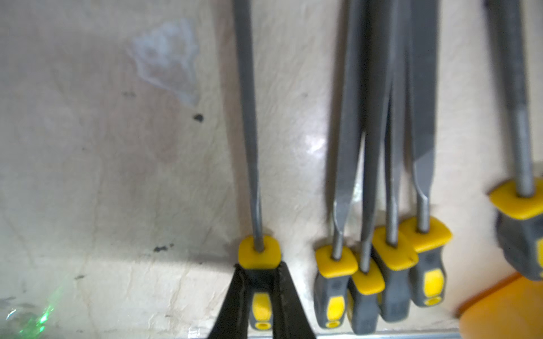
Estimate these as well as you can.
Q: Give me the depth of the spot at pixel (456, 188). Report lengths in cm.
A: Around 7.5cm.
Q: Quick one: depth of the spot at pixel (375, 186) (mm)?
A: Estimated at 62mm.
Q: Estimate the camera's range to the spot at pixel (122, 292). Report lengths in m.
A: Its depth is about 0.099m.
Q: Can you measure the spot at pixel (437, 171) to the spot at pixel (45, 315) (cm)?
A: 20.4cm
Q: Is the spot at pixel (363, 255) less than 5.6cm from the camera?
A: no
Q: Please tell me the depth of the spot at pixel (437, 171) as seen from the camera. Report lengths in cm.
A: Looks like 7.0cm.
